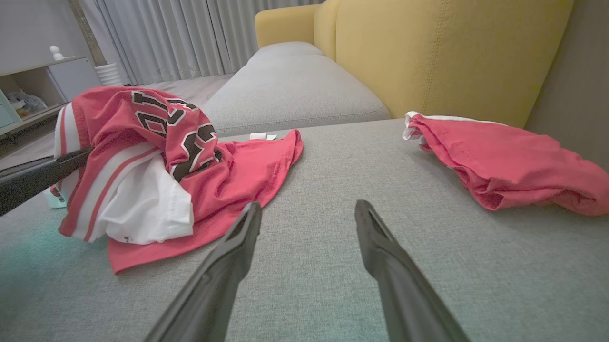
> Range to the backrest @ 452,52?
(1) 46.1 centimeters
(2) 21.6 centimeters
1
> Compute the norm of the vector from the backrest @ 452,52 to the cushion @ 333,166.
(1) 22.9 centimeters
(2) 40.4 centimeters
2
> how far away is the cushion @ 333,166 from the camera in this shot
(1) 28.2 centimeters
(2) 8.9 centimeters
(3) 13.1 centimeters
(4) 19.2 centimeters
1
> what is distance of the spot at 137,187 to the camera
(1) 20.6 centimeters
(2) 40.9 centimeters
(3) 81.1 centimeters
(4) 10.4 centimeters
1
> What's the depth to the spot at 245,123?
(1) 58.0 centimeters
(2) 31.5 centimeters
1
